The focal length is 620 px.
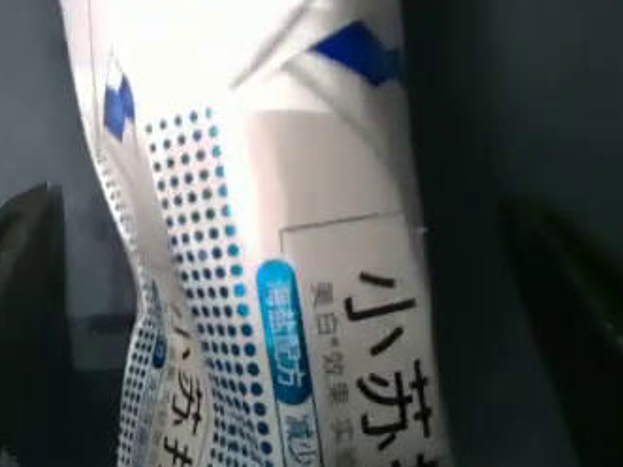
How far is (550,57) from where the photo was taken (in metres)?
0.204

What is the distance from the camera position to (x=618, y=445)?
0.092 m

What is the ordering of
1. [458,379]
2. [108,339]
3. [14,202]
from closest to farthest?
[14,202], [108,339], [458,379]

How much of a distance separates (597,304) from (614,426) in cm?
1.7

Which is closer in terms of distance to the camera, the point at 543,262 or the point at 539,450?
the point at 543,262

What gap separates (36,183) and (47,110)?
0.052 feet

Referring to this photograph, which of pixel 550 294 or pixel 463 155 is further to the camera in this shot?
pixel 463 155

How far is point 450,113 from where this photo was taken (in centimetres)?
18.6

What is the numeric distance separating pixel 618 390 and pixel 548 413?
0.115 metres

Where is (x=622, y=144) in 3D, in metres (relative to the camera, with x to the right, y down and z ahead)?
(0.098, -0.029, 0.216)

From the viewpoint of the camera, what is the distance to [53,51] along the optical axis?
124 mm

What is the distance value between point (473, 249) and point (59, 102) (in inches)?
4.85

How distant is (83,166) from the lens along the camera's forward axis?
12.7 centimetres

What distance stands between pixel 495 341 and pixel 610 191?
6.5 centimetres

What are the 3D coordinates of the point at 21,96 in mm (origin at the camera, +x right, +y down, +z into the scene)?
(-61, -29, 121)

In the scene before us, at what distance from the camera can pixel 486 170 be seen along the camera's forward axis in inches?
7.56

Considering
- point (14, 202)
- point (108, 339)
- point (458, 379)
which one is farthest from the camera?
point (458, 379)

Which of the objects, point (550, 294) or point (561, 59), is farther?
point (561, 59)

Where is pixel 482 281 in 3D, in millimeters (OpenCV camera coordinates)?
(48, 14, 190)

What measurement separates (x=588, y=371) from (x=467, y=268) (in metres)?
0.091

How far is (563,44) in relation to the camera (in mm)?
206

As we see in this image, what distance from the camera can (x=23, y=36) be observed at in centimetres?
12.1

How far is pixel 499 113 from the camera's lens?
0.195m
